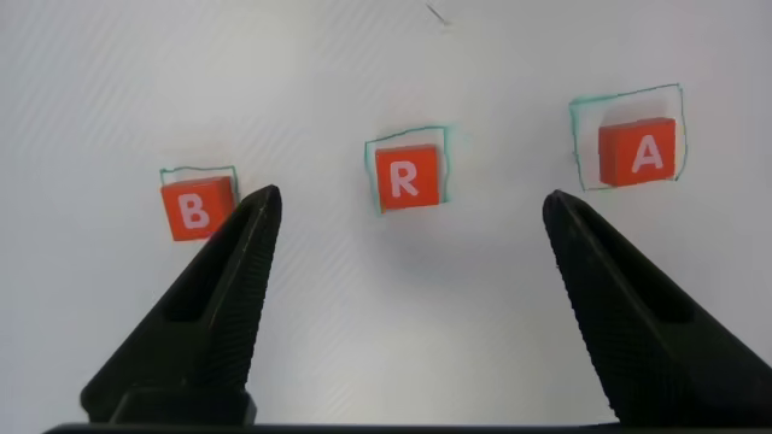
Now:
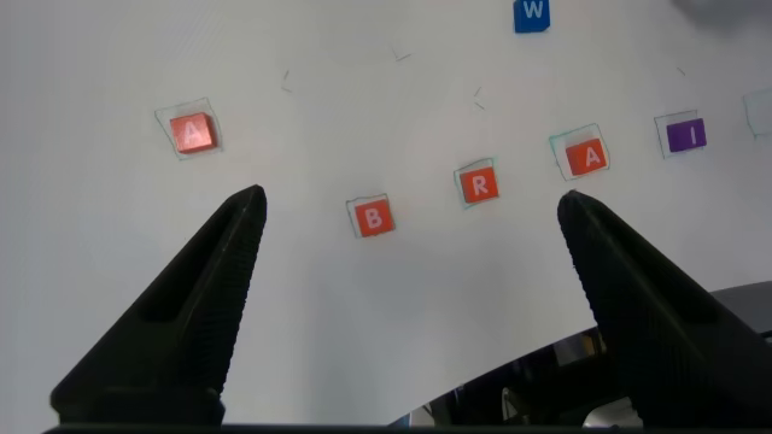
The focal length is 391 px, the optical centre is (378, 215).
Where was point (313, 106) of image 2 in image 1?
out of view
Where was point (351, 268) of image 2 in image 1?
[169, 282]
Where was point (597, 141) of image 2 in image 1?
[669, 125]
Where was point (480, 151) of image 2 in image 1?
[424, 110]
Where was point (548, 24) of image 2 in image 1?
out of view
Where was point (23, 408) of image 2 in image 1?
out of view
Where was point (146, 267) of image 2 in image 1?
out of view
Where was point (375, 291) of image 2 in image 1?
hidden
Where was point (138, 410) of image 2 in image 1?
on the gripper
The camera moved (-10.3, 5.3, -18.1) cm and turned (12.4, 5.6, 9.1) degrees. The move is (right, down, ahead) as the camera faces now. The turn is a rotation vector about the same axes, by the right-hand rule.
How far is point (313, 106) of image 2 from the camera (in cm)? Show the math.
Match in image 1: out of view, so can't triangulate
Depth ≈ 36.4 cm
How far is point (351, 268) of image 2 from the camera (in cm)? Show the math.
Match in image 1: (169, 282)
Lens distortion: small
Without the rotation = (169, 282) rotated by (-12.4, -5.6, -9.1) degrees = (121, 422)
Parallax in x = 121 − 351 = -230 px
Pixels from centre = 121 − 378 = -257 px
Depth = (focal length × move right − pixels from centre × move ahead) ÷ parallax = (391 × (-10.3) − (-257) × (-18.1)) ÷ (-230) = (-4027.3 − 4651.7) ÷ (-230) = -8679 ÷ (-230) = 37.7 cm
